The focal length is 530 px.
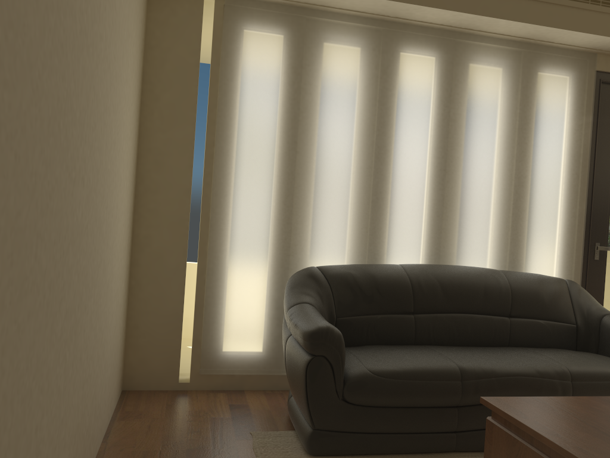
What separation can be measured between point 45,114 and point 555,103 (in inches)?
148

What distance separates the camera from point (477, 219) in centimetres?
386

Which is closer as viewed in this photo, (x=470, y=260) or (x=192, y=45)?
(x=192, y=45)

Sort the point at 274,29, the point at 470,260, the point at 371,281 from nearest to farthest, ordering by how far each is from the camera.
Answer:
the point at 371,281 < the point at 274,29 < the point at 470,260

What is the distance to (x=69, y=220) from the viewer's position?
1.60 meters

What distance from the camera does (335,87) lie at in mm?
3610

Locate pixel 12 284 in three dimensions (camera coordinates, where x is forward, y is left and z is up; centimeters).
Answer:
(111, 61, -12)

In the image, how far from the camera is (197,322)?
347 centimetres

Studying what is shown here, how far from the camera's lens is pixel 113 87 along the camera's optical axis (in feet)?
7.36

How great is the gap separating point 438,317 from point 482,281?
408 millimetres

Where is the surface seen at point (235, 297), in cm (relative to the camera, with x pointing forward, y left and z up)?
(350, 46, -45)

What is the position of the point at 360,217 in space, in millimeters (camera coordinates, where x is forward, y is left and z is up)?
(3668, -387, 77)

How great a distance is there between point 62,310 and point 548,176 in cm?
357

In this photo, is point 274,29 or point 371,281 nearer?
point 371,281

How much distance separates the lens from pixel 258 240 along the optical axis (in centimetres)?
352

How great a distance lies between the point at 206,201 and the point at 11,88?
244 centimetres

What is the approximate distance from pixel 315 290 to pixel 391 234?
799mm

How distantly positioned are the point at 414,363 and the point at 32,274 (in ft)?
6.61

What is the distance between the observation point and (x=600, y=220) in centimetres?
413

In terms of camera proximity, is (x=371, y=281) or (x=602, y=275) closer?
(x=371, y=281)

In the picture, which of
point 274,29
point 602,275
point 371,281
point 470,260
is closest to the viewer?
point 371,281

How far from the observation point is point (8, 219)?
105 cm

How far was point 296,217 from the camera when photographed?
11.7ft
